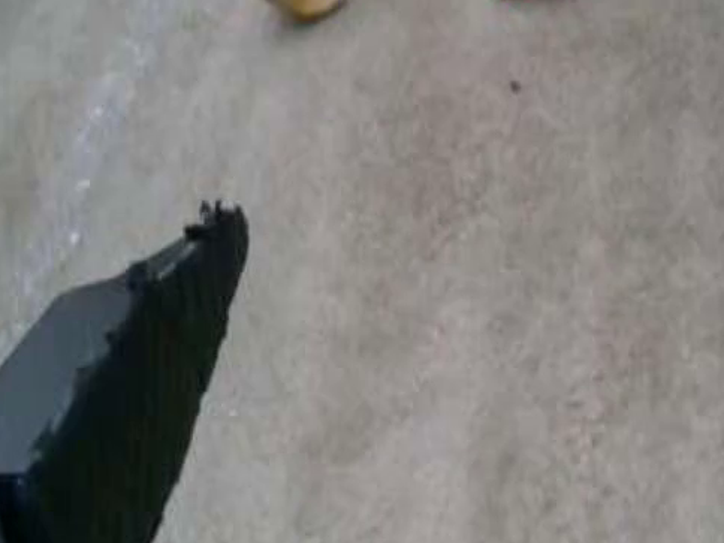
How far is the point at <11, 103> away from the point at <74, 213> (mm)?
169
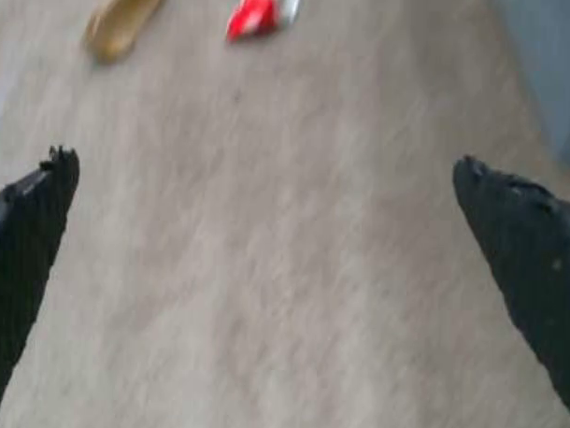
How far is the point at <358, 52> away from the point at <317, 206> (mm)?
213
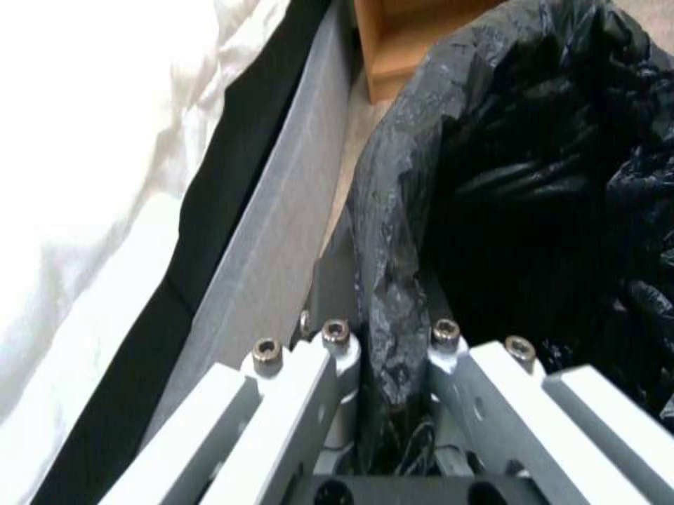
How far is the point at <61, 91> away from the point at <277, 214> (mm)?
354
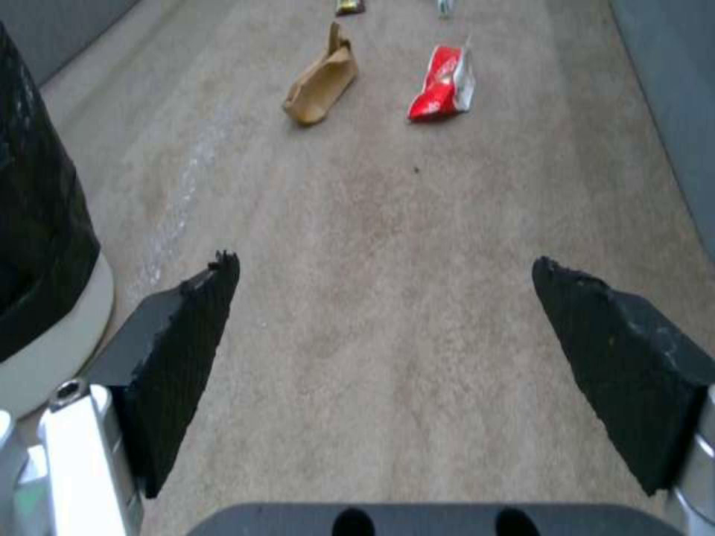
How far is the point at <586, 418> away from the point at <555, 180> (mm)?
271
